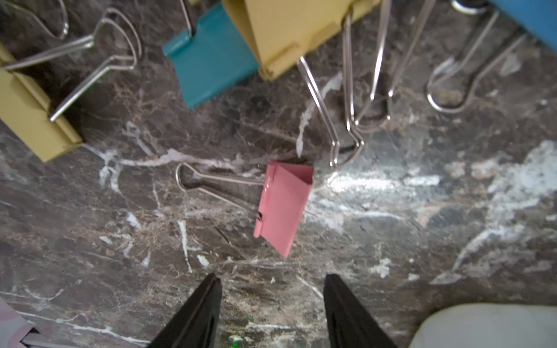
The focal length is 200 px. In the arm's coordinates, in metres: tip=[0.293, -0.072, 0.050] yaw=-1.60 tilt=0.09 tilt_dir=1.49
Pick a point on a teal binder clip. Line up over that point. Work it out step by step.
Teal binder clip: at (213, 59)
Spot straight below the gripper: (276, 240)
Gap right in the picture ≈ -0.024 m
Gap up in the picture ≈ 0.090 m
Picture right, in the arm's axes = (cos(yaw), sin(yaw)) = (cos(-1.60), sin(-1.60)) = (-0.029, -1.000)
Picture up, in the arm's axes = (-sin(yaw), cos(yaw)) = (1.000, -0.029)
Move = gap right * picture right + gap up * picture up = -0.024 * (-0.029, -1.000) + 0.090 * (1.000, -0.029) = (0.091, 0.021) m
New position = tip + move = (0.293, -0.072) + (0.091, 0.021) = (0.384, -0.051) m
Length of the move = sqrt(0.091^2 + 0.021^2) = 0.093 m
Lined up before moving (within 0.02 m)? 0.093 >= 0.02, so no
